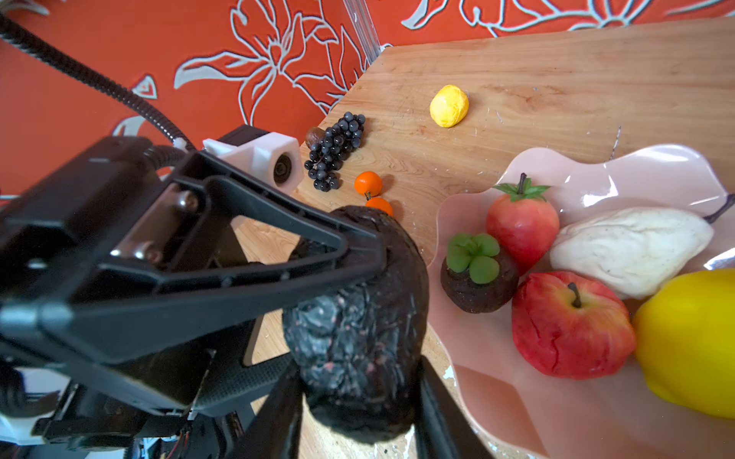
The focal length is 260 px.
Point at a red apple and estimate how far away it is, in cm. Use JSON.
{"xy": [572, 329], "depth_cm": 17.0}
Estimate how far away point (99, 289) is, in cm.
6.3
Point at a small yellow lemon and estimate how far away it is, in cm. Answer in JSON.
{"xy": [450, 104], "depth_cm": 39.4}
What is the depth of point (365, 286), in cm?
8.4
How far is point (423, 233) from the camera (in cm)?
34.7
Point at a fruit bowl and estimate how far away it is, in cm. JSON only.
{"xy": [603, 418], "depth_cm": 17.7}
